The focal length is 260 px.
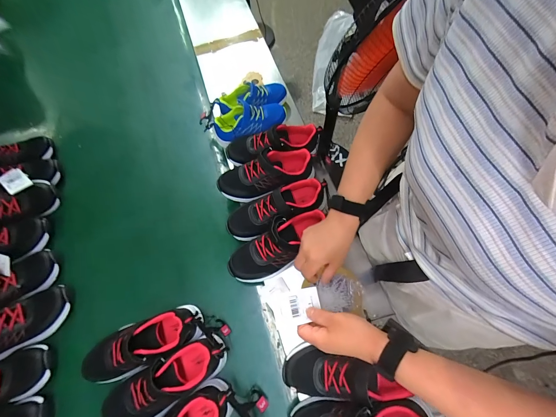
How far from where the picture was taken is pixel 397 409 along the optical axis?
1.359 ft

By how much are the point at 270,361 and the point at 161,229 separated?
1.464 feet

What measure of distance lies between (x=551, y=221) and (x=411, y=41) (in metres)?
0.242

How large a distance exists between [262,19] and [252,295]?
186.2 cm

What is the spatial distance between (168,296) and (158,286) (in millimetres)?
38

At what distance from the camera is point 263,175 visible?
0.614 meters

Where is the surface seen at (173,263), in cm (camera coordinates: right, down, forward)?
(-28.7, 15.0, 72.2)

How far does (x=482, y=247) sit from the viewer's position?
0.194 meters

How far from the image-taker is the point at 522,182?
17.8cm

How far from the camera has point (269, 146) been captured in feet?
2.062

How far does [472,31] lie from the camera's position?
193 millimetres

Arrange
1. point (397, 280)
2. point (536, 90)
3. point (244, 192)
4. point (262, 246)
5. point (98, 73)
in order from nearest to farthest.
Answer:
1. point (536, 90)
2. point (397, 280)
3. point (262, 246)
4. point (244, 192)
5. point (98, 73)

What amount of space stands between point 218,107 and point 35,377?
2.350 ft

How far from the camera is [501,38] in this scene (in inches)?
7.10

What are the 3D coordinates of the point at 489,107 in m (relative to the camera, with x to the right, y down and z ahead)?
(0.151, -0.072, 0.188)

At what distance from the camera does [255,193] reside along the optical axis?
25.17 inches

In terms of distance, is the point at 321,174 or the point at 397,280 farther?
the point at 321,174

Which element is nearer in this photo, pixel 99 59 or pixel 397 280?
pixel 397 280

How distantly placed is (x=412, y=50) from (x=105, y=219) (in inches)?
30.25

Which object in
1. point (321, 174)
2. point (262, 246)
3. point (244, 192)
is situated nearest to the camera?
point (262, 246)

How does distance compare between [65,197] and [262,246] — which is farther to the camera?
[65,197]

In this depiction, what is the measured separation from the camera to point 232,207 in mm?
676

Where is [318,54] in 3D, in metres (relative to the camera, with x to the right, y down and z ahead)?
(0.228, -0.871, 1.491)
